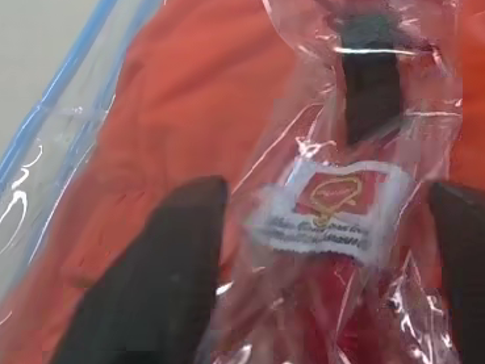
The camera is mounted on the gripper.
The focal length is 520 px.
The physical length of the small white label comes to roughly 2.8 centimetres.
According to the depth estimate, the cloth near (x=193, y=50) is 15.4 centimetres from the camera.
